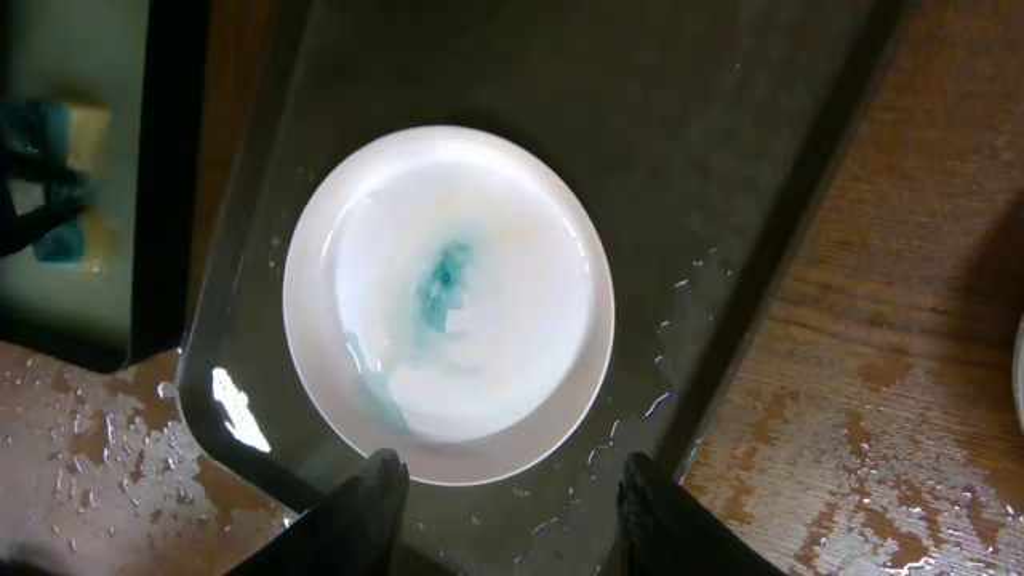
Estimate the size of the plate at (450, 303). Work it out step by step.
Actual span ≈ 19.5 cm
Opposite edges: (448, 127), (448, 484)
Apparent span = 484 - 127 = 357 px
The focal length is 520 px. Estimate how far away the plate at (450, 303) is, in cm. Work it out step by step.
Depth = focal length · actual span / apparent span = 520 · 19.5 / 357 = 28.4 cm
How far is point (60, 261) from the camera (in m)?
0.341
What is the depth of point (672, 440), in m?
0.261
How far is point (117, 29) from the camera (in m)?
0.349
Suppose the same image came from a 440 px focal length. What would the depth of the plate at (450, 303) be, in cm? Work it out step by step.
Depth = focal length · actual span / apparent span = 440 · 19.5 / 357 = 24.0 cm
